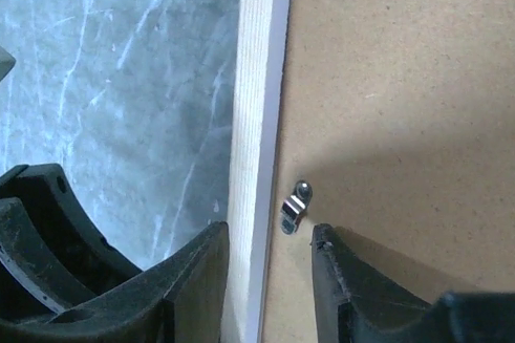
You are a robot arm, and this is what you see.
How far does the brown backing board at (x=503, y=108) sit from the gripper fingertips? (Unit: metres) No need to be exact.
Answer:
~0.08 meters.
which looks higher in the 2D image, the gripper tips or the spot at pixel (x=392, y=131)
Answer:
The spot at pixel (x=392, y=131).
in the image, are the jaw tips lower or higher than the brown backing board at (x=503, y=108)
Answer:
Lower.
